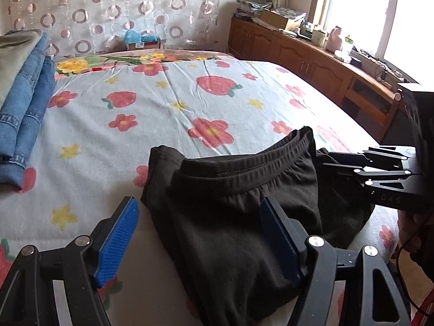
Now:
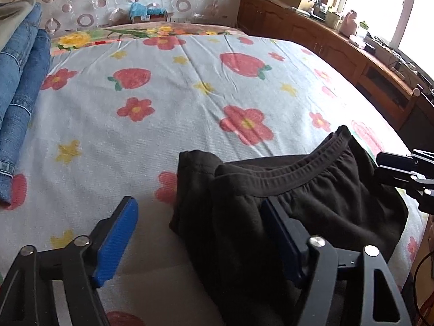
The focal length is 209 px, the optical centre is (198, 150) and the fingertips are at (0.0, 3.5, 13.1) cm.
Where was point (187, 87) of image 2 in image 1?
[165, 106]
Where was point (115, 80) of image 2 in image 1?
[108, 101]
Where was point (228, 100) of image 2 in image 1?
[197, 114]
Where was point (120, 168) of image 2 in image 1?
[109, 162]
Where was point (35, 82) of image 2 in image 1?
[44, 100]
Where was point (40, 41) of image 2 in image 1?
[47, 66]
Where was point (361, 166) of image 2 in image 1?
[317, 161]
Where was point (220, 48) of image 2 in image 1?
[198, 72]
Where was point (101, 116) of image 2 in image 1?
[96, 127]
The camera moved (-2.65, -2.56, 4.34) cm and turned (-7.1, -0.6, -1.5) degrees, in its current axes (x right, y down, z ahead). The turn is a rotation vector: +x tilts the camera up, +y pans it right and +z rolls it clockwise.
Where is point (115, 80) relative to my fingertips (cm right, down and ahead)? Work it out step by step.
Match in image 1: (108, 101)
Lens distortion: too large to triangulate
Depth ≈ 20.5 cm
Right of the camera ≈ -8.9 cm
Down from the camera ≈ -7.5 cm
From the fingertips = (right, down, depth) - fingertips = (-8.9, -7.5, 20.5) - (0.0, 3.5, 13.1) = (-8.9, -11.0, 7.4) cm
Between the fingers? no
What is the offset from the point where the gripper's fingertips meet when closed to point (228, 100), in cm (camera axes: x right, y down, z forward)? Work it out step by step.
Match in image 1: (197, 114)
Lens distortion: small
Without the rotation = (197, 114) rotated by (7.1, 0.6, 1.5) degrees = (201, 87)
Disparity in x = 201 - 228 = -27 px
Pixels from centre = 201 - 198 = 3 px
Depth = (focal length × move right - pixels from centre × move ahead) / disparity = (209 × (-2.65) - 3 × 4.34) / (-27) = (-553.85 - 13.02) / (-27) = -566.87 / (-27) = 21.0 cm
Right of the camera ≈ 3.1 cm
Down from the camera ≈ -5.2 cm
From the fingertips = (right, down, depth) - fingertips = (3.1, -5.2, 21.0) - (0.0, 3.5, 13.1) = (3.1, -8.7, 7.9) cm
Between the fingers? no
